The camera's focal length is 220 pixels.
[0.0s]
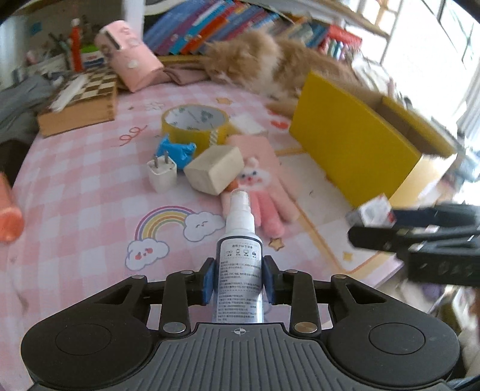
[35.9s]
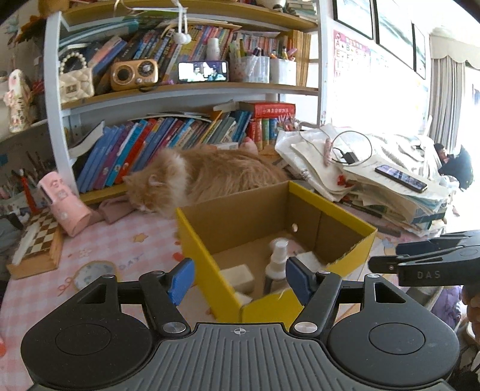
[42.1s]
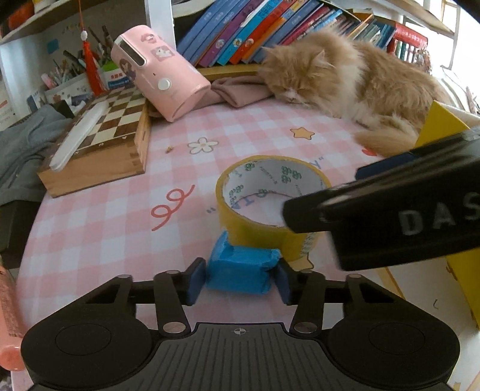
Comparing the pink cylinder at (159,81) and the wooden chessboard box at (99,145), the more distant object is the pink cylinder.
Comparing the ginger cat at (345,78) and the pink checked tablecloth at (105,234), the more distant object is the ginger cat.
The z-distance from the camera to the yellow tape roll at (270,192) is 217 mm.
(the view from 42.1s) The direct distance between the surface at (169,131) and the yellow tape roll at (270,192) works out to 187 mm.
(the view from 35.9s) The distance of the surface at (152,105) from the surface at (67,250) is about 583 mm.
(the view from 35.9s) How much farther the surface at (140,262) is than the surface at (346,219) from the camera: 62 mm.
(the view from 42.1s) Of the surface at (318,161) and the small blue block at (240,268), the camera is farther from the surface at (318,161).
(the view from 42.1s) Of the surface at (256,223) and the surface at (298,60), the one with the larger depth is the surface at (298,60).
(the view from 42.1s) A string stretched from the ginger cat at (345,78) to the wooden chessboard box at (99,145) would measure 375 mm.
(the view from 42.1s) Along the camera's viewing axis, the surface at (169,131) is 304 mm out.
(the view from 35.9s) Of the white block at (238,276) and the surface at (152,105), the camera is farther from the surface at (152,105).
